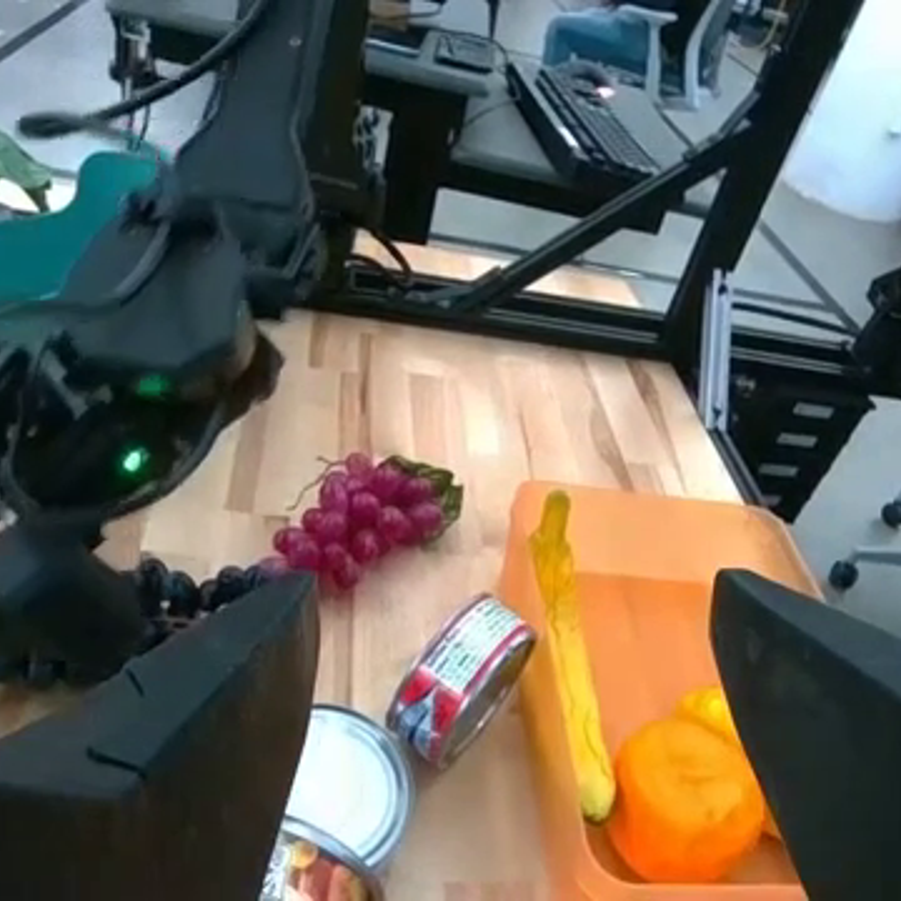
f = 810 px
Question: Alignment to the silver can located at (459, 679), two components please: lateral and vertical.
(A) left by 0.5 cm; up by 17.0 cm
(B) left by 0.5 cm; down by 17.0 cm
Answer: B

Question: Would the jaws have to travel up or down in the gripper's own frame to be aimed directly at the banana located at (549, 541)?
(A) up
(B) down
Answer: B

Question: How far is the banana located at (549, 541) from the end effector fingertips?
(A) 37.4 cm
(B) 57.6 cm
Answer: A

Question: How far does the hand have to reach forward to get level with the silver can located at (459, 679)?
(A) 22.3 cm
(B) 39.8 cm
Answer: A

